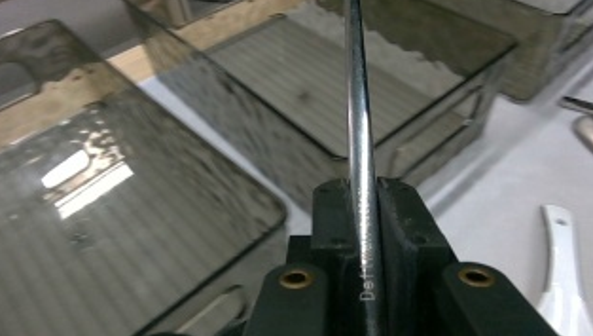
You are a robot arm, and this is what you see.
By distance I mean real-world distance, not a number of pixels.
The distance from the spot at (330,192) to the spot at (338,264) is 0.03 meters.
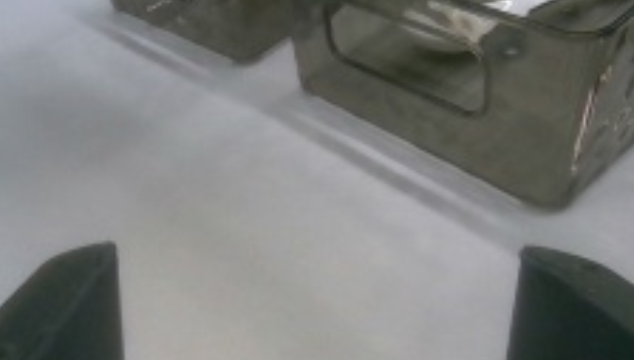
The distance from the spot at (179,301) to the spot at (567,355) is 0.17 meters.
